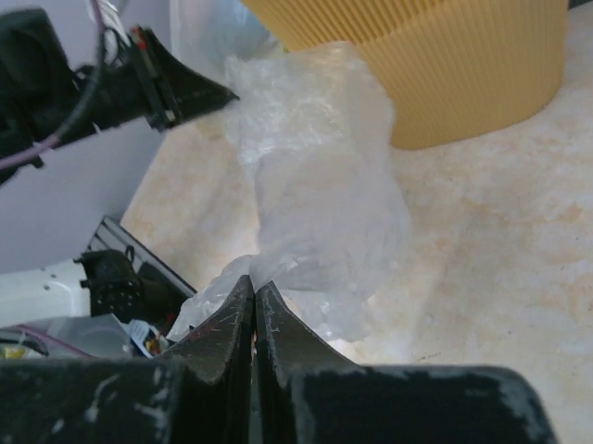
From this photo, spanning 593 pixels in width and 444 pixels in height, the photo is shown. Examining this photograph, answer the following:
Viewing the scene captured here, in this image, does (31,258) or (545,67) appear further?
(31,258)

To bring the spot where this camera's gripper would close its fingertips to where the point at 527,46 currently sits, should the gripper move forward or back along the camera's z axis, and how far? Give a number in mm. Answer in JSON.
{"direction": "forward", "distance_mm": 181}

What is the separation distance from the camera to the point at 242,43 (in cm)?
58.1

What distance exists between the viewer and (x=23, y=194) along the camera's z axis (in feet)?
2.270

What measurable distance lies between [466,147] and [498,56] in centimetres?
13.2

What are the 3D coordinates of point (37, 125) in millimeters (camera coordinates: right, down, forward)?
(-239, -89, 350)

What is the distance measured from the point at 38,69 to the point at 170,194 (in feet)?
1.316

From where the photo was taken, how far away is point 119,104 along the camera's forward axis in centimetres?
38.3

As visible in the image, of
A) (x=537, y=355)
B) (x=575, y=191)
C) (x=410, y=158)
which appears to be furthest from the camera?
(x=410, y=158)

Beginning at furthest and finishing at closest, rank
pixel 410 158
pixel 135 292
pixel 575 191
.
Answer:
1. pixel 135 292
2. pixel 410 158
3. pixel 575 191

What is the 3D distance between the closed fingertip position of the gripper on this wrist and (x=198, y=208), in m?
0.539

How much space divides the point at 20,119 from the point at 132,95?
4.04 inches

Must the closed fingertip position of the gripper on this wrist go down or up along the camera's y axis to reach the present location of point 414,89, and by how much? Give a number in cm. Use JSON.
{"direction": "up", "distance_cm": 14.0}

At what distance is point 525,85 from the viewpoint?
1.229 ft

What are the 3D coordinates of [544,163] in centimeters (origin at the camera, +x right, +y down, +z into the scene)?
(23.9, -5.7, 40.5)

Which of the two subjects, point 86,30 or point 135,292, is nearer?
point 135,292

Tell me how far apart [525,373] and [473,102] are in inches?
9.72

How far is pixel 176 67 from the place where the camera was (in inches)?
16.21

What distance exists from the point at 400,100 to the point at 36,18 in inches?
12.71

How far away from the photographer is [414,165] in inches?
18.83

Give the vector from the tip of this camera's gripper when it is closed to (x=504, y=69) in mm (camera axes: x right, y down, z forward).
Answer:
(189, -149, 200)

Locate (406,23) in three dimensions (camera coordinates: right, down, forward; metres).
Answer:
(0.077, -0.141, 0.290)

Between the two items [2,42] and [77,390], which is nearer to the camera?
[77,390]

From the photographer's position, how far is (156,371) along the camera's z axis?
0.106 ft

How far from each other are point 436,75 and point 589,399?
0.943 feet

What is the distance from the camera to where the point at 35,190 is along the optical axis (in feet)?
2.314

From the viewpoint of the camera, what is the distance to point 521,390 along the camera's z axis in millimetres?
34
